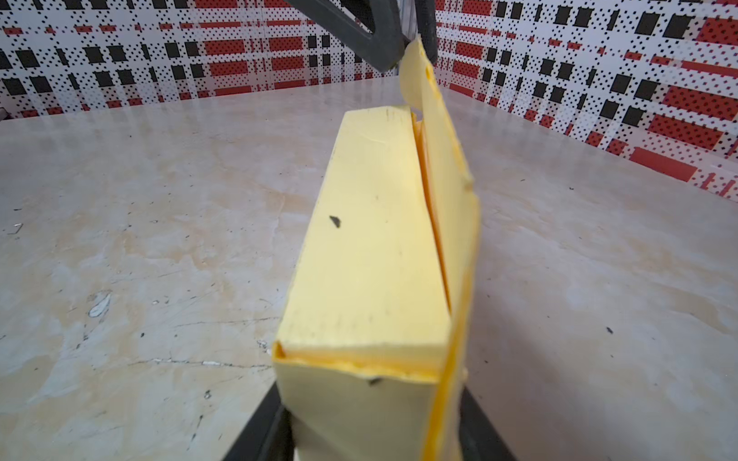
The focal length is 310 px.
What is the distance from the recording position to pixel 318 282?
7.9 centimetres

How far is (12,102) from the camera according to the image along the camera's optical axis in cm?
44.1

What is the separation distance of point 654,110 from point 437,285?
20.07 inches

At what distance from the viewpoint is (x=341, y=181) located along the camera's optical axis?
11.7 centimetres

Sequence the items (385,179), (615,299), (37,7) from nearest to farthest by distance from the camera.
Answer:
(385,179)
(615,299)
(37,7)

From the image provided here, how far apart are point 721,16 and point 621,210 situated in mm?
244

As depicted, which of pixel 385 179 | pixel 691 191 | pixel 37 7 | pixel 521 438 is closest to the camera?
pixel 385 179

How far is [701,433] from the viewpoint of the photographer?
15.7 centimetres

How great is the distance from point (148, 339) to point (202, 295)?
1.41 inches

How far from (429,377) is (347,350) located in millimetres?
17

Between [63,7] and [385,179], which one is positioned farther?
[63,7]

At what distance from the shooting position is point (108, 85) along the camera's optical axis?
0.48 metres

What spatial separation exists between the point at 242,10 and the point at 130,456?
0.62 meters

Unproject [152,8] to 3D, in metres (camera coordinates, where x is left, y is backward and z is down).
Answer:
(0.348, -0.462, -0.334)

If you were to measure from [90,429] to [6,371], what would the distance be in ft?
0.22

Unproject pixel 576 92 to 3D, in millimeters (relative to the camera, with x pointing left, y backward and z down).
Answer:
(-320, -469, -201)

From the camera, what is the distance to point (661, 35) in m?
0.37

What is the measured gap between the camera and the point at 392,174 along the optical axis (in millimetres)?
118

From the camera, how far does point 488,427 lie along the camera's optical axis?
2.85 inches

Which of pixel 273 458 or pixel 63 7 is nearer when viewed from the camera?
pixel 273 458

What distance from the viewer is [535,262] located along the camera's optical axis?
0.24 meters

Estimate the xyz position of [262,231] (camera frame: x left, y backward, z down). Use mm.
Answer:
(89, -255, 0)

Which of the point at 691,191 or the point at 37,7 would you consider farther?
the point at 37,7
